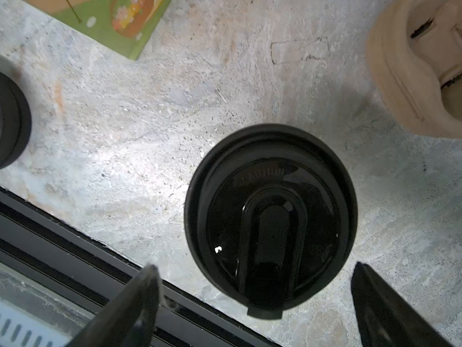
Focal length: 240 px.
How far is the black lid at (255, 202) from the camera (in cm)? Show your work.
True size ≈ 8.6 cm
Endpoints: (204, 158), (337, 272)
Size in the image = √((337 - 204)² + (272 - 158)²) = 175 px
Depth = focal length × true size / size in the image = 240 × 8.6 / 175 = 11.8 cm
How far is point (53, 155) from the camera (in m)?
0.23
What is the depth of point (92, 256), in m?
0.24
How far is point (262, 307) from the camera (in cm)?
11.3
